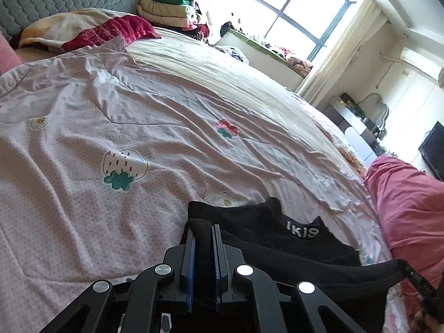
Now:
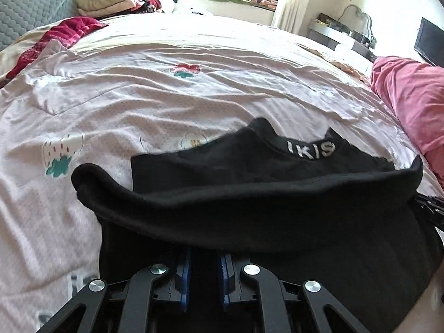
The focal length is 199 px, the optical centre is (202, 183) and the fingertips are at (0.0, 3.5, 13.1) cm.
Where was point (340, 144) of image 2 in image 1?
[322, 230]
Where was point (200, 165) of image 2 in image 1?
[237, 224]
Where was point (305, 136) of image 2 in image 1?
[299, 218]
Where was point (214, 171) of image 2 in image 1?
[244, 231]
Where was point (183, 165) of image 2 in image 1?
[228, 221]
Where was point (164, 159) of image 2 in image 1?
[216, 213]
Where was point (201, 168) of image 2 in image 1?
[237, 227]
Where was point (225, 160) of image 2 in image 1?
[249, 225]
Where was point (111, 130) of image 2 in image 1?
[170, 169]
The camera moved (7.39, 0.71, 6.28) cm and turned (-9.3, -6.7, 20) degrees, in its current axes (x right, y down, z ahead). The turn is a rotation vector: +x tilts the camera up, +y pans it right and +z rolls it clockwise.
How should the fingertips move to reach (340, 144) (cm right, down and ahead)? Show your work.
Match in image 1: (322, 230)
Lens distortion: too large to triangulate
Depth by eye ≈ 23.3 cm
Right of the camera ≈ 19.9 cm
Down from the camera ≈ -5.7 cm
Offset = (right, down, depth) - fingertips = (19.9, -5.7, 23.3) - (0.0, 3.5, 13.1) = (19.9, -9.2, 10.2) cm
If I closed now, would that point be between the fingertips? no
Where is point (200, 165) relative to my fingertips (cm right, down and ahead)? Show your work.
Match in image 1: (237, 224)
Lens distortion: small
Corrected for the turn = (237, 224) rotated by (9.3, 6.7, -20) degrees = (267, 174)
Disparity in x = 267 - 200 = 67 px
Pixels from centre = 267 - 202 = 65 px
Depth = (focal length · move right - pixels from centre · move ahead) / disparity = (199 · 7.39 - 65 · 6.28) / 67 = (1470.61 - 408.2) / 67 = 1062.41 / 67 = 15.9 cm
Right of the camera = (x - centre x) · depth / focal length = (200 - 202) · 15.9 / 199 = -0.2 cm
Down from the camera = (y - centre y) · depth / focal length = (165 - 183) · 15.9 / 199 = -1.4 cm
Offset = (right, down, depth) - fingertips = (-0.2, -1.4, 15.9) - (0.0, 3.5, 13.1) = (-0.2, -4.9, 2.8) cm
If I closed now, would that point be between the fingertips? no
